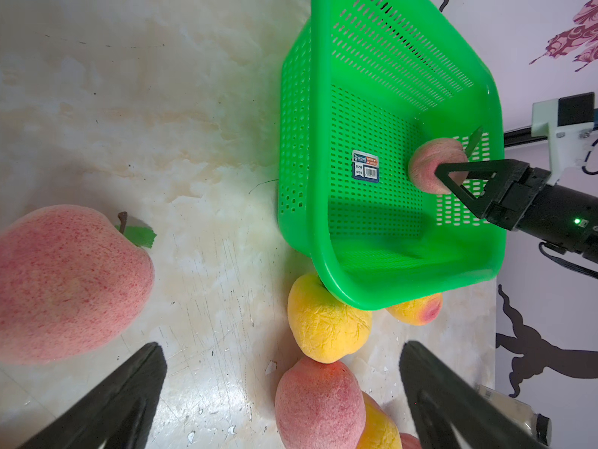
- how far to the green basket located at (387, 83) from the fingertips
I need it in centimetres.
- 34.6 centimetres
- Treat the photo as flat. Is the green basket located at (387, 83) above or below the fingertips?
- above
